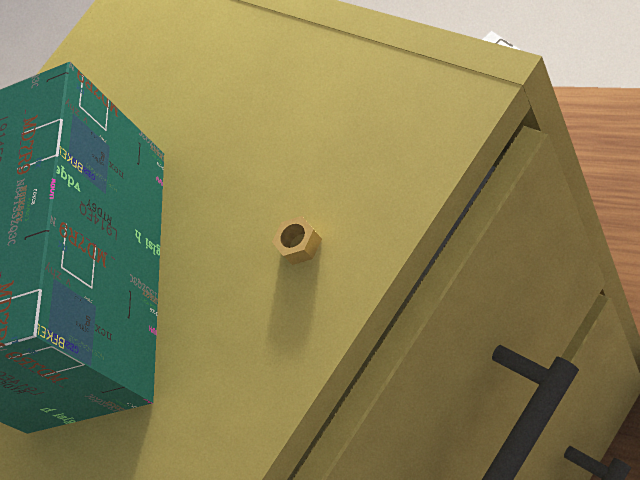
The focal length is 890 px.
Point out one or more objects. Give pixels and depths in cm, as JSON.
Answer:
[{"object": "nut", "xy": [290, 233], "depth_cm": 36.0}]

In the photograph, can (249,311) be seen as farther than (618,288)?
No

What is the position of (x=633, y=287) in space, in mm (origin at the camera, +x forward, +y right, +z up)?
(648, 229, -35)

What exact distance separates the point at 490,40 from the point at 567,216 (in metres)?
0.222

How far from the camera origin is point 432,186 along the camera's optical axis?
0.346 metres

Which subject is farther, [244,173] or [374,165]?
[244,173]

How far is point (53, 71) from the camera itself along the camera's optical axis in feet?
1.195

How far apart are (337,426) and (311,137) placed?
0.414 ft

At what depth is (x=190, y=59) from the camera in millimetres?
445

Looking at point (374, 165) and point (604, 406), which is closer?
point (374, 165)

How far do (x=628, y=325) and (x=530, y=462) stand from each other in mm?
129

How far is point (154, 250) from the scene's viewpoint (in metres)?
0.386

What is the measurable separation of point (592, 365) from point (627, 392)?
8.8 cm

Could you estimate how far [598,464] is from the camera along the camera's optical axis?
51.1 centimetres

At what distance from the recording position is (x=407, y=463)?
1.221 ft

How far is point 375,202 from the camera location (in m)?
0.354

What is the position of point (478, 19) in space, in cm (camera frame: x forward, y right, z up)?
(188.3, 33.7, 46.9)

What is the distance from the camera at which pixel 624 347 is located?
1.747 ft
